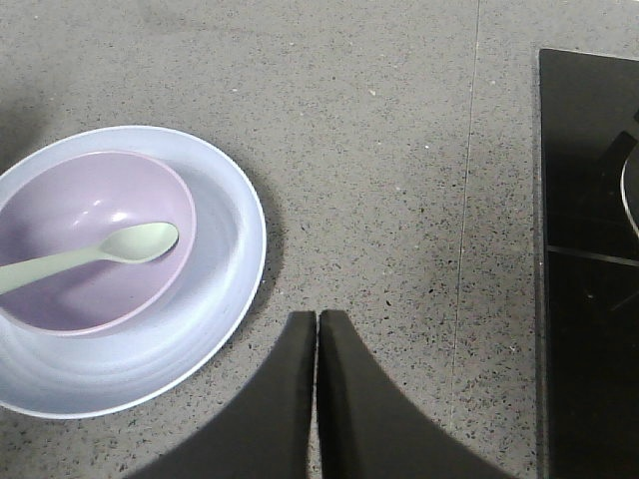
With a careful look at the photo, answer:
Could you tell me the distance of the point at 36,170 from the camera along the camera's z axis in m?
0.390

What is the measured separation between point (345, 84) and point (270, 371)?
0.416 m

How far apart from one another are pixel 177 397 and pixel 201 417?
20mm

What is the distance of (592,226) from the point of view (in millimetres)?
371

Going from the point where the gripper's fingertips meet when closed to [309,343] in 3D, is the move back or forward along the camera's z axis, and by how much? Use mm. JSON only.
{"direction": "back", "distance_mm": 22}

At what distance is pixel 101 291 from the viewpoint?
344 mm

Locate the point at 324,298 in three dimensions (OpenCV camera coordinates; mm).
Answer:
(3, 53, 344)

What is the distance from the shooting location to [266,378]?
8.5 cm

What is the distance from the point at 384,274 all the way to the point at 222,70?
0.269 meters

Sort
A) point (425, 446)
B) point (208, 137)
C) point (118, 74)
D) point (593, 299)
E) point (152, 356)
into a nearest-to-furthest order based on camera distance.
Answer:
point (425, 446), point (152, 356), point (593, 299), point (208, 137), point (118, 74)

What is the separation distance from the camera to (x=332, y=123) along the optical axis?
441mm

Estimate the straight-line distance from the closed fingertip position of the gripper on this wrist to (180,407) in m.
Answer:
0.222

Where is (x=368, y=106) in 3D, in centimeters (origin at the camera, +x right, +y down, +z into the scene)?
(4.4, -10.7, 45.2)

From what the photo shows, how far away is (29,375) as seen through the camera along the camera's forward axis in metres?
0.310

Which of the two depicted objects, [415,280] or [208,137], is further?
[208,137]

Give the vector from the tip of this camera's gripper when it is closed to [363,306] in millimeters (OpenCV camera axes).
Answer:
(29, 28, 220)

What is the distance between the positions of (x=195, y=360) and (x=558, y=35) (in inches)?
18.40

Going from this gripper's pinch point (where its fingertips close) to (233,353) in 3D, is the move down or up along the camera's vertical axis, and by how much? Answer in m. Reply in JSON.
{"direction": "down", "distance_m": 0.056}

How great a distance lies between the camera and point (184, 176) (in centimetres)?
38.9

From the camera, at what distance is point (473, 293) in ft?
1.134

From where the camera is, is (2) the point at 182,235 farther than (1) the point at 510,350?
Yes

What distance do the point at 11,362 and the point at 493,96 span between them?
0.435m

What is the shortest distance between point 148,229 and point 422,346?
211 millimetres

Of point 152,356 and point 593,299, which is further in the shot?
point 593,299

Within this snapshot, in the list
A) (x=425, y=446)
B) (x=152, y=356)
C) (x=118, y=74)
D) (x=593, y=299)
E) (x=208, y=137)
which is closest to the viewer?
(x=425, y=446)

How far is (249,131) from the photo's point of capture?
437 mm

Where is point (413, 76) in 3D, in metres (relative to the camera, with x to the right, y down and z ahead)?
(0.089, -0.141, 0.475)
